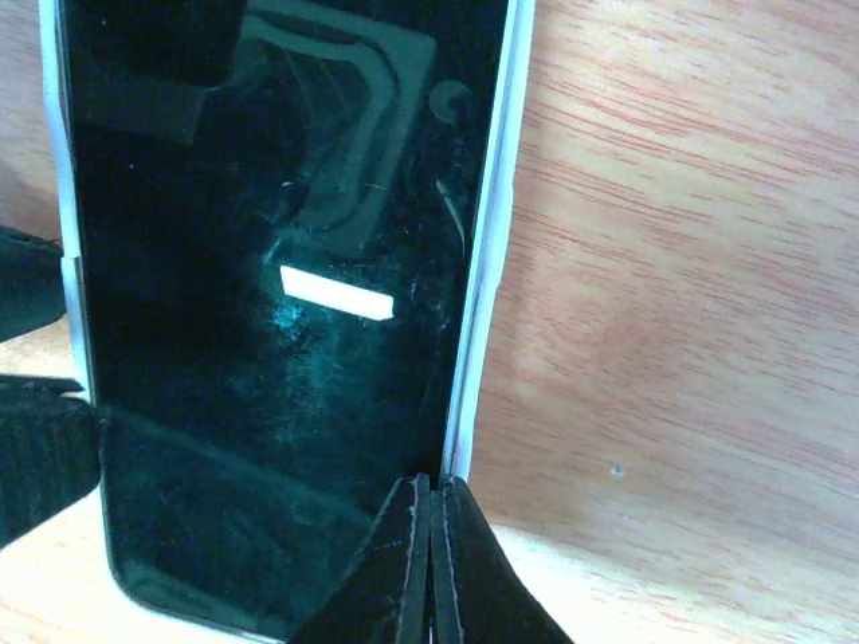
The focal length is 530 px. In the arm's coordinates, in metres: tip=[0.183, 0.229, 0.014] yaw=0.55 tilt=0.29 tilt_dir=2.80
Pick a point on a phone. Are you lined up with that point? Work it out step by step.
Phone: at (285, 171)
Where the gripper would land: (437, 480)
Gap right in the picture: about -0.024 m
Gap up in the picture: about 0.058 m
Picture right, in the arm's axes = (cos(yaw), sin(yaw)) = (cos(0.55), sin(0.55)) = (0.853, 0.523)
Picture up, in the arm's axes = (-sin(yaw), cos(yaw)) = (-0.523, 0.853)
Move = gap right * picture right + gap up * picture up = -0.024 * (0.853, 0.523) + 0.058 * (-0.523, 0.853) = (-0.051, 0.037) m
Goal = tip + move = (0.183, 0.229) + (-0.051, 0.037) = (0.132, 0.266) m
Distance to move = sqrt((-0.051)^2 + 0.037^2) = 0.063 m
Lined up (within 0.02 m)? 0.063 >= 0.02, so no
